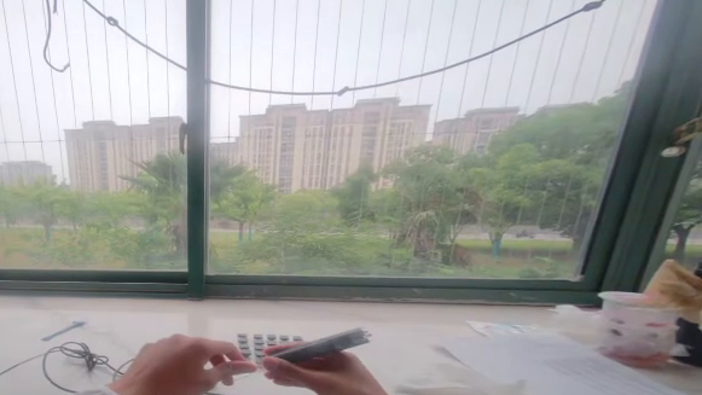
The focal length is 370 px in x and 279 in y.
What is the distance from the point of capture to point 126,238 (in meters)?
5.45

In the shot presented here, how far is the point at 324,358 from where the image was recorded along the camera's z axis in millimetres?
358

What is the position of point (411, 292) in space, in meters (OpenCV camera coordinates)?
(0.147, 0.303, 0.980)

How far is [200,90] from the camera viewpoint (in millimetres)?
845

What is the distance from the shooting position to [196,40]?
0.83 m

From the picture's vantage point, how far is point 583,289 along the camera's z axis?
1102mm

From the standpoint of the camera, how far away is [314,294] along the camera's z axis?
35.72 inches

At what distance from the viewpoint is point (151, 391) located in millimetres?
240

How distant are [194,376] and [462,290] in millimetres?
849

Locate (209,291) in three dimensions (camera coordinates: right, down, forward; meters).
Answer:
(-0.324, 0.292, 0.851)

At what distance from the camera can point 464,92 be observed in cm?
648.2

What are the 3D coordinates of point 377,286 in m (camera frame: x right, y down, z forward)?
(0.069, 0.278, 0.944)

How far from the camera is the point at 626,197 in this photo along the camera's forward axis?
1113mm

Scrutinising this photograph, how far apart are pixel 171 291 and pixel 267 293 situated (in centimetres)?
24.3
